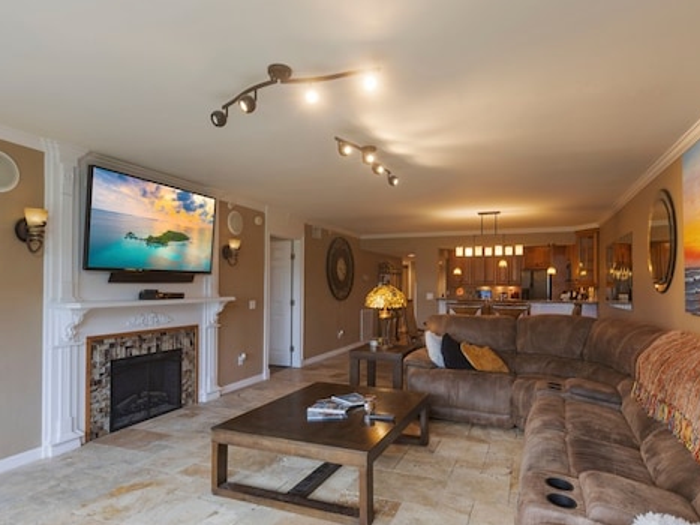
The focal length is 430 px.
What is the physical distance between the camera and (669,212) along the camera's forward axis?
335 cm

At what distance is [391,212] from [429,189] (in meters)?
1.45

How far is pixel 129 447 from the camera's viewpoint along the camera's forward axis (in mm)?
3458

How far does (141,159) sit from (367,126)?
2186 millimetres

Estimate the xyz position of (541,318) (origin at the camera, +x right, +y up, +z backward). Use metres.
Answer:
(2.06, -0.61, -4.52)

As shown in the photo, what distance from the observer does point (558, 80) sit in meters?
2.30

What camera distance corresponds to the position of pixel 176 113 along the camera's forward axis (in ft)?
9.30

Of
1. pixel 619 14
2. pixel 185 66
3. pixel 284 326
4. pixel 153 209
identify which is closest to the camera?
pixel 619 14

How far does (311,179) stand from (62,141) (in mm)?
2099

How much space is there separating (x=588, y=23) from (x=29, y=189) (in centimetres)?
376

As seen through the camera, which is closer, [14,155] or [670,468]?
[670,468]

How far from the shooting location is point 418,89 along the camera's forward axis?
2426 millimetres

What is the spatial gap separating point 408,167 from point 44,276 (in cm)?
312

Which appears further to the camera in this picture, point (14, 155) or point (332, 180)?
point (332, 180)

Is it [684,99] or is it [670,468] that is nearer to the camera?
[670,468]

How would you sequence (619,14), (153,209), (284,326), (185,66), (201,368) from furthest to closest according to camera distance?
(284,326)
(201,368)
(153,209)
(185,66)
(619,14)

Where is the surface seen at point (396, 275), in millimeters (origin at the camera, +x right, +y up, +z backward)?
(1219, -347, -11103)

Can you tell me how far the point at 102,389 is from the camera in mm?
3760

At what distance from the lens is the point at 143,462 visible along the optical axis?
3.16m

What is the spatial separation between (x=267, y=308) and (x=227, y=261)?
1.09m

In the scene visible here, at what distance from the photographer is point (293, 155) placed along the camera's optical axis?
365 cm

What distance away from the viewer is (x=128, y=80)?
238 centimetres

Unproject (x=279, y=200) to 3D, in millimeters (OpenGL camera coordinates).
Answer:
(-899, 790, -5584)
